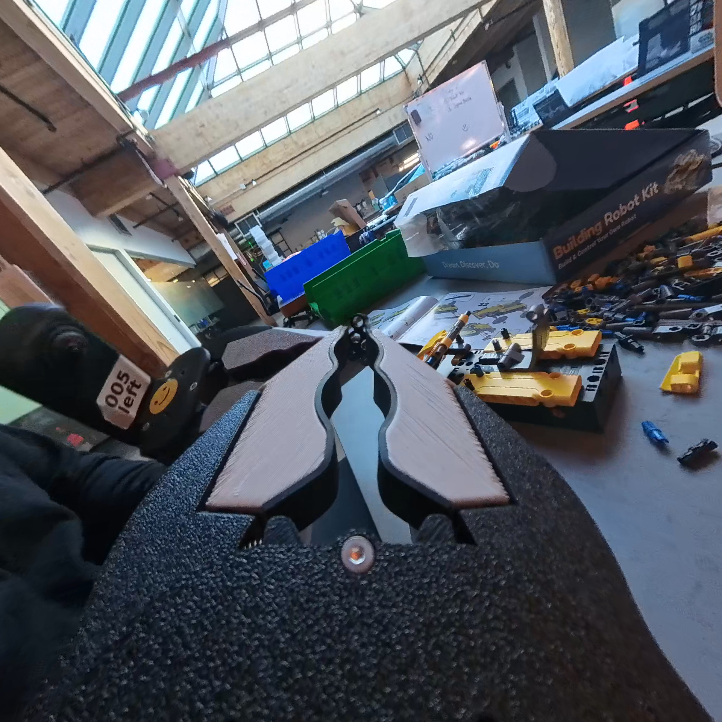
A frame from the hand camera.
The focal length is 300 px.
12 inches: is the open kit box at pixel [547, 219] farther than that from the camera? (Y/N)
Y
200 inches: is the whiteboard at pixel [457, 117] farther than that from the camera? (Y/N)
N
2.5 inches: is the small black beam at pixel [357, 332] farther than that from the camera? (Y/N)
Y
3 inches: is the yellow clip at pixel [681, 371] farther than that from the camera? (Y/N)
Y
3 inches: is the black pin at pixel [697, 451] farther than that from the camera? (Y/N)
Y
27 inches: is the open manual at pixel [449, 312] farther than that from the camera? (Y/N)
N
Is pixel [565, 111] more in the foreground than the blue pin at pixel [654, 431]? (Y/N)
N
